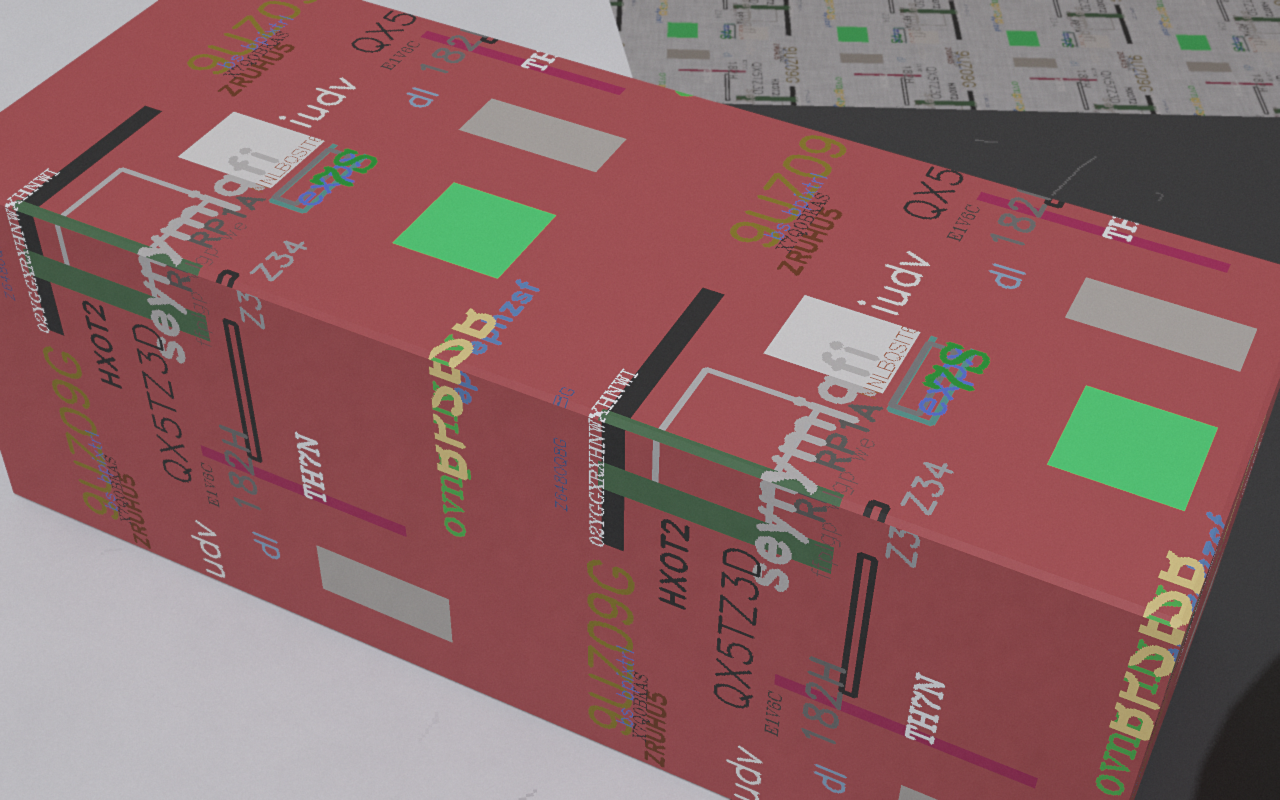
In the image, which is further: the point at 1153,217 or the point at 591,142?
the point at 1153,217

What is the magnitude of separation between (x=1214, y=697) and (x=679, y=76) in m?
1.79

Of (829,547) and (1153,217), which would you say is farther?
(1153,217)

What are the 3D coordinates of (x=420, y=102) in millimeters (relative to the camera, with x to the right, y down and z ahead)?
(-34, -47, 283)

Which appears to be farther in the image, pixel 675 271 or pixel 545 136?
pixel 545 136

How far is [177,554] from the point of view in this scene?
0.985ft

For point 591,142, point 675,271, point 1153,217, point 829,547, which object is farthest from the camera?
point 1153,217

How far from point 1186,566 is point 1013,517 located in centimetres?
2.1

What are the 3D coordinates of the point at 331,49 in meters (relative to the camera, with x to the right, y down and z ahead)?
(-0.050, -0.057, 0.294)

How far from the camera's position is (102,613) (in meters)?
0.29

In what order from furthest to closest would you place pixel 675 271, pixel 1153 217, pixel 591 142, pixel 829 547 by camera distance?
1. pixel 1153 217
2. pixel 591 142
3. pixel 675 271
4. pixel 829 547

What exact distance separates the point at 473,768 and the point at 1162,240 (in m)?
0.13

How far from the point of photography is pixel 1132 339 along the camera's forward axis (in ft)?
0.80

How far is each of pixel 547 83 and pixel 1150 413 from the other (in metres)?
0.11

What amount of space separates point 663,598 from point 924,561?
1.68 inches

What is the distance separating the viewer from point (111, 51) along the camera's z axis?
293mm

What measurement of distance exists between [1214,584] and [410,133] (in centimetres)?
15.4

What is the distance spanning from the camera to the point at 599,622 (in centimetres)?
25.7

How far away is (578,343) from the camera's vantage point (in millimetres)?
240

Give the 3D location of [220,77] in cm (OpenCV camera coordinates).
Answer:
(-6.7, -5.1, 28.8)

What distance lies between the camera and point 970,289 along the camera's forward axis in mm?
250

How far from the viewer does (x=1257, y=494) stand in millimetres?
323

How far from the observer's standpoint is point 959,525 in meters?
0.22
